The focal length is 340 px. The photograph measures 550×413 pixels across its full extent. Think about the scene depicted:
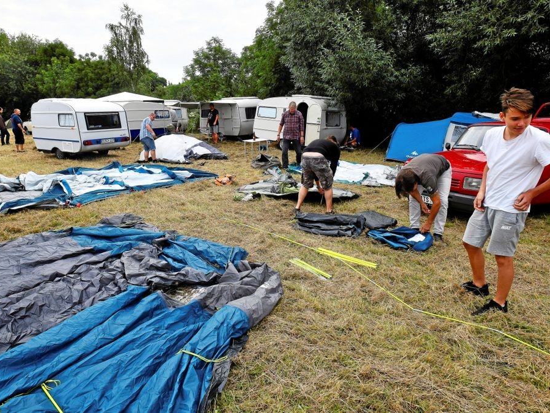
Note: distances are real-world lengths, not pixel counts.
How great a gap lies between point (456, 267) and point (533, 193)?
173 cm

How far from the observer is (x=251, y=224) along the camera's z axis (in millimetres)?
5732

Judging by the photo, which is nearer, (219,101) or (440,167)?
(440,167)

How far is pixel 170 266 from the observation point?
3.84 m

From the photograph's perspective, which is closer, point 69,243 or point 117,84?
point 69,243

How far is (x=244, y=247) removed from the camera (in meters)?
4.75

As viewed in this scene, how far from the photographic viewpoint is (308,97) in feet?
46.7

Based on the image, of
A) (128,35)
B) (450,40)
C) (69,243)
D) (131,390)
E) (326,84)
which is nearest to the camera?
(131,390)

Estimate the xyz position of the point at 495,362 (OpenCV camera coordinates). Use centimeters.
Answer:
(172, 122, 280)

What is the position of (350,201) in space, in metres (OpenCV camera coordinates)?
(1.55, -0.10, 7.24)

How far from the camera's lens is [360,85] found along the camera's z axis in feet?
43.5

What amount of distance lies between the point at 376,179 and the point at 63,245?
7.36m

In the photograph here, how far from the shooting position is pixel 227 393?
2.37 m

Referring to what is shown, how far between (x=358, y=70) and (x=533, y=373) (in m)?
12.0

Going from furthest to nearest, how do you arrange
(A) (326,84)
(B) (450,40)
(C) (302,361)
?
(A) (326,84), (B) (450,40), (C) (302,361)

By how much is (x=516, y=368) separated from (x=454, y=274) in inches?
59.5

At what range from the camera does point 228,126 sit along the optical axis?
17.5 m

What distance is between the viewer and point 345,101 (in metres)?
14.1

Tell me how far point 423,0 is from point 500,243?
43.7 feet

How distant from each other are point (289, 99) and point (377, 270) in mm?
11522

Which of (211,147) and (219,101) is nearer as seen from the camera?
(211,147)

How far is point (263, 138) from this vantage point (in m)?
15.7

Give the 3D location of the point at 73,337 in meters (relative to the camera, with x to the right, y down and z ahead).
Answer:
(-1.57, 1.02, 2.55)
